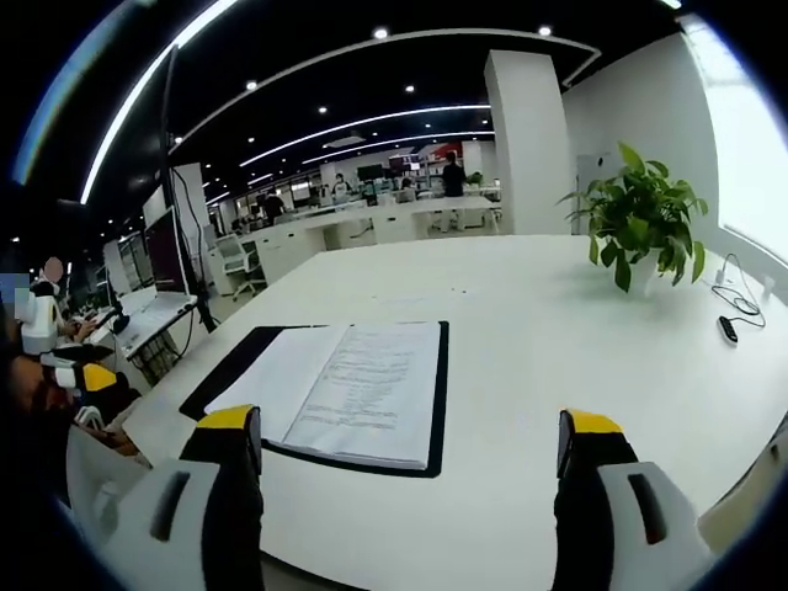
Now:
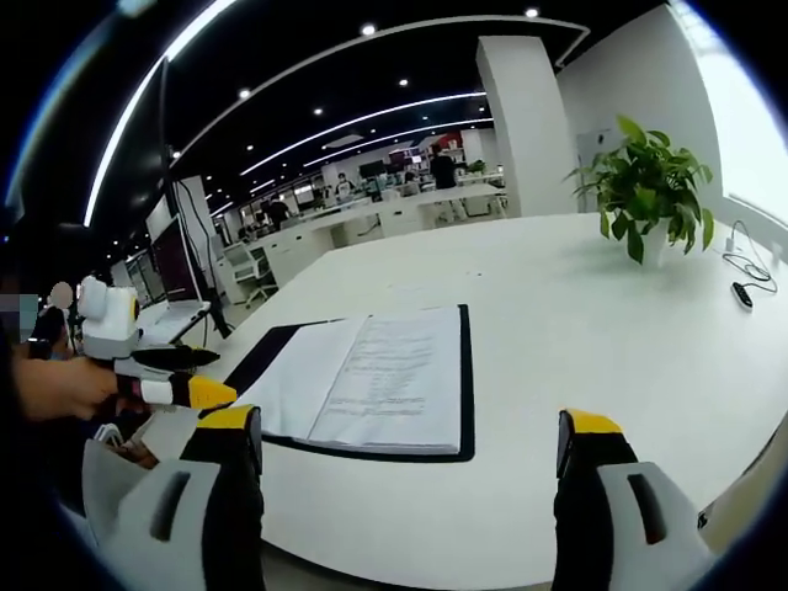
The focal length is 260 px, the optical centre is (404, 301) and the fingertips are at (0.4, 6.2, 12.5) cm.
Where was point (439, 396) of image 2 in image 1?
[412, 412]
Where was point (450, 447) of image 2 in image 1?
[417, 463]
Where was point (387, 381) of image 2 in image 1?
[363, 392]
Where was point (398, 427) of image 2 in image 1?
[370, 439]
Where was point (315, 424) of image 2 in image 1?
[291, 428]
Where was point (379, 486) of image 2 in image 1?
[350, 494]
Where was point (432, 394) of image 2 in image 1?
[406, 410]
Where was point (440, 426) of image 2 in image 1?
[410, 442]
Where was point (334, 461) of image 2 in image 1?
[308, 466]
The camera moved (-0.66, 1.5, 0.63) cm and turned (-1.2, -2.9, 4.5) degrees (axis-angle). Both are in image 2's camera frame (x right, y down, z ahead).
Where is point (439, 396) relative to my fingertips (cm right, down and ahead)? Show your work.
Same point in image 1: (412, 412)
Lens distortion: small
With the camera's turn undone = (412, 412) rotated by (1.2, 2.9, -4.5) degrees = (434, 405)
Parallax in y = 405 - 396 = 9 px, too small to triangulate
Estimated depth: about 29.9 cm
Right of the camera: about 4.3 cm
Down from the camera: about 11.5 cm
From the fingertips = (right, down, depth) - fingertips = (4.3, 11.5, 29.9) - (0.4, 6.2, 12.5) = (3.9, 5.3, 17.4) cm
Between the fingers? no
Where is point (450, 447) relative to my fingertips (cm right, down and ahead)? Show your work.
Same point in image 1: (417, 463)
Lens distortion: too large to triangulate
Estimated depth: about 23.4 cm
Right of the camera: about 4.6 cm
Down from the camera: about 14.9 cm
From the fingertips = (right, down, depth) - fingertips = (4.6, 14.9, 23.4) - (0.4, 6.2, 12.5) = (4.2, 8.7, 10.9) cm
Between the fingers? no
